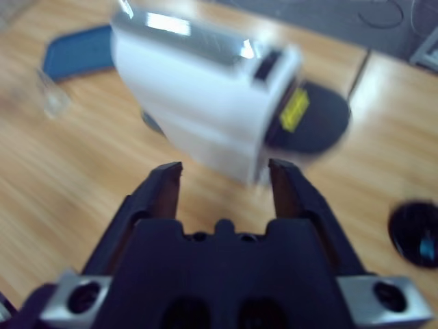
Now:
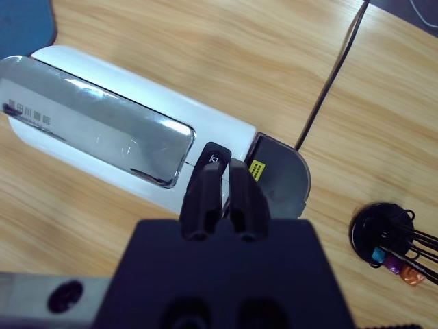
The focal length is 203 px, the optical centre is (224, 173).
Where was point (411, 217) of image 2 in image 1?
out of view
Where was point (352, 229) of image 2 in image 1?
[391, 228]
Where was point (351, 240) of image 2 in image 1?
[392, 238]
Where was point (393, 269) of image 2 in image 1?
out of view
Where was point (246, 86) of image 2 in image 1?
hidden
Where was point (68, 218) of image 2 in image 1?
[90, 195]
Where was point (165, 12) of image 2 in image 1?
hidden
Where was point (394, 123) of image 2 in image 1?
[410, 128]
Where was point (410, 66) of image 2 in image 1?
[414, 88]
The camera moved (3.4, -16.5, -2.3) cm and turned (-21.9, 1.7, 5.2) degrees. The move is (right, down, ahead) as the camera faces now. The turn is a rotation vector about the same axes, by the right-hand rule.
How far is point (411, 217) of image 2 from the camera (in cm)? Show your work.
Match in image 1: out of view, so can't triangulate
Estimated depth ≈ 34.9 cm
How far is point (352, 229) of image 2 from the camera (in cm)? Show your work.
Match in image 1: (391, 228)
Lens distortion: small
Corrected for the turn = (391, 228) rotated by (21.9, -1.7, -5.2) degrees = (379, 134)
Disparity in y = 134 - 229 = -95 px
Pixels from centre = 134 - 173 = -39 px
Depth = (focal length * move down - pixels from centre * move ahead) / disparity = (203 * (-16.5) - (-39) * (-2.3)) / (-95) = (-3349.5 - 89.7) / (-95) = -3439.2 / (-95) = 36.2 cm
